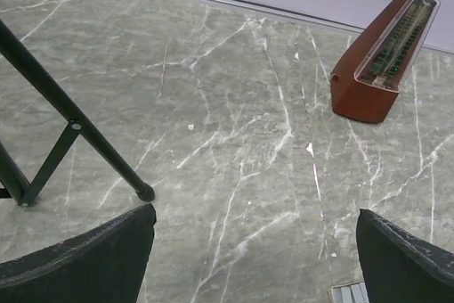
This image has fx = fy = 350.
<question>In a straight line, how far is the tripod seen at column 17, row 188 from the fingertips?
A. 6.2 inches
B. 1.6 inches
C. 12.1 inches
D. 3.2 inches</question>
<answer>C.</answer>
